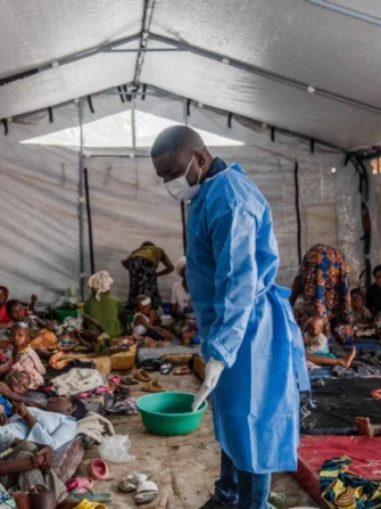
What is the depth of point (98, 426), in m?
3.605
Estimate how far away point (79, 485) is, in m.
2.967
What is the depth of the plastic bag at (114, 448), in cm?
335.2
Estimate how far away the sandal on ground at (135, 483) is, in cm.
300.4
